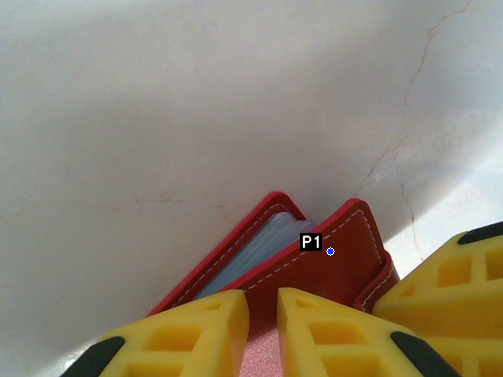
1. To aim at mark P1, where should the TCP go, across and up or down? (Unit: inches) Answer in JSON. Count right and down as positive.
{"right_in": 0.9, "down_in": -0.4}
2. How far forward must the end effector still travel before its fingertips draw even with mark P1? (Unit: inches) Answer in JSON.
{"value_in": 0.4}
